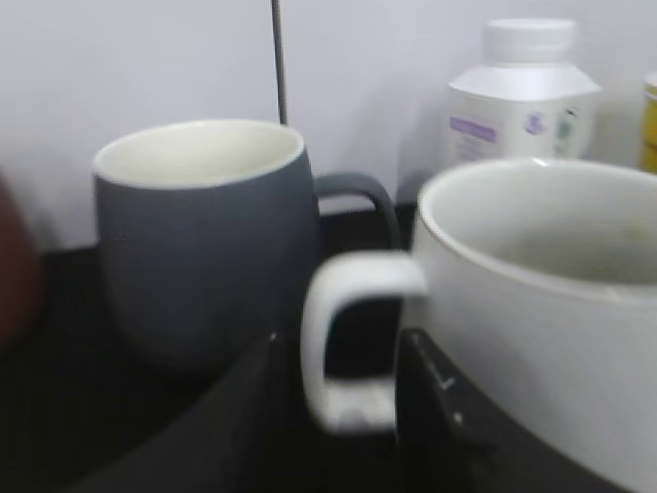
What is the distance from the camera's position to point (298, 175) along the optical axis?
0.611 feet

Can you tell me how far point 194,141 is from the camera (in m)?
0.230

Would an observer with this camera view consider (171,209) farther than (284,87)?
No

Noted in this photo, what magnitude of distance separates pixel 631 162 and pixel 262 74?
0.928 ft

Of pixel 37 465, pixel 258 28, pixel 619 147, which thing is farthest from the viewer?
pixel 619 147

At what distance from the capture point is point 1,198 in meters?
0.213

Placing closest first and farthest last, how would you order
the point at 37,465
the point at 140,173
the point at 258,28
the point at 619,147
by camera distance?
1. the point at 37,465
2. the point at 140,173
3. the point at 258,28
4. the point at 619,147

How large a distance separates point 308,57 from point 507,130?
0.122 m

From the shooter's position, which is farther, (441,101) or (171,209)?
(441,101)

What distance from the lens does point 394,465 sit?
0.161 m

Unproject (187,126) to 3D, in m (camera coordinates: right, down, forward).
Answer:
(-0.064, -0.046, 0.228)

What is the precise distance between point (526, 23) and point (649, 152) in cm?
13.0

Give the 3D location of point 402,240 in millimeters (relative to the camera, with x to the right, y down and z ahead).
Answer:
(44, 7, 299)

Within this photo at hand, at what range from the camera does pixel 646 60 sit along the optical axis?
352 mm

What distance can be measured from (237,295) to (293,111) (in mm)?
151

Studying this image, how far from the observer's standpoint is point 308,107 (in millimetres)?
300

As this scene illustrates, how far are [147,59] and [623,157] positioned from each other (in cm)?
33.4

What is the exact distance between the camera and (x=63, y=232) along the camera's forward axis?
294 mm

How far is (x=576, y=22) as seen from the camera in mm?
324

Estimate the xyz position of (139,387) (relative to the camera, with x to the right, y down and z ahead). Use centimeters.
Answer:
(-7.2, 6.0, 19.3)

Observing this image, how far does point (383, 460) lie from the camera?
0.163 metres

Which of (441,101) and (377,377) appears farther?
(441,101)

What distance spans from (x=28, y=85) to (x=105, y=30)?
0.158ft
